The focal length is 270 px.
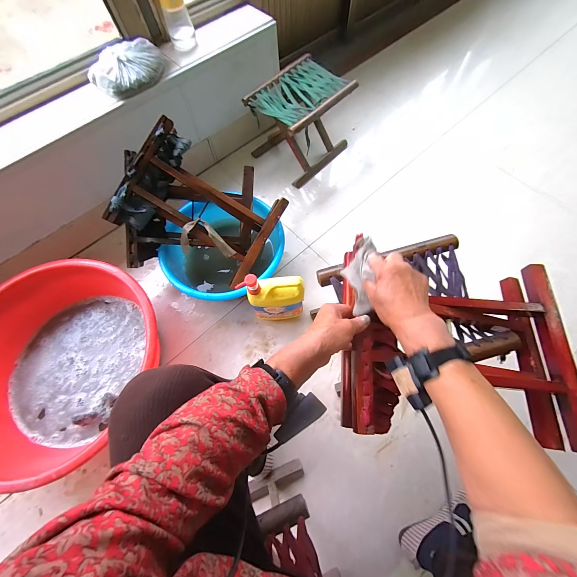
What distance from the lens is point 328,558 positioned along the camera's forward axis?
63.6 cm

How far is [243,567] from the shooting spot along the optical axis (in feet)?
0.962

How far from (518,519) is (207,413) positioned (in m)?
0.287

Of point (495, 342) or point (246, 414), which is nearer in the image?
point (246, 414)

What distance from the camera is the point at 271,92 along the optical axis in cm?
92.9

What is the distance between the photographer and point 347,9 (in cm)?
129.4

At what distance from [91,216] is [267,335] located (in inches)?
29.37

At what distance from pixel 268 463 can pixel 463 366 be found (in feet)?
1.957

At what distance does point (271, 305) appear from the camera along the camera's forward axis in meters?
0.711

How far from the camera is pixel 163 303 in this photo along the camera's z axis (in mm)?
918

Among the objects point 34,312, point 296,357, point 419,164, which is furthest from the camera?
point 419,164

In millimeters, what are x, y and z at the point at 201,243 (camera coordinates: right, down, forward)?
(-271, -141, 828)

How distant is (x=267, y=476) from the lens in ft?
2.231

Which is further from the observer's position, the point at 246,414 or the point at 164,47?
the point at 164,47

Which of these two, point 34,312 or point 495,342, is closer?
point 495,342

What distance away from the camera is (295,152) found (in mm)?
1053

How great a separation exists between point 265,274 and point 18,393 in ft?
2.624

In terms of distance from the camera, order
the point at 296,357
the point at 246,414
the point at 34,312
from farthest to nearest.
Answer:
the point at 34,312 > the point at 296,357 > the point at 246,414

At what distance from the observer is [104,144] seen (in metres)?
0.784

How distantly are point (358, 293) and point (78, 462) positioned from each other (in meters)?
0.699

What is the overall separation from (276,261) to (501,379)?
596 millimetres

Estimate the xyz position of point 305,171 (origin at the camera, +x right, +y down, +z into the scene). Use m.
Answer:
(0.067, -0.473, 1.085)

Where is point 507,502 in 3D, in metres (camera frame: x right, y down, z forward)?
(0.179, 0.175, 0.218)
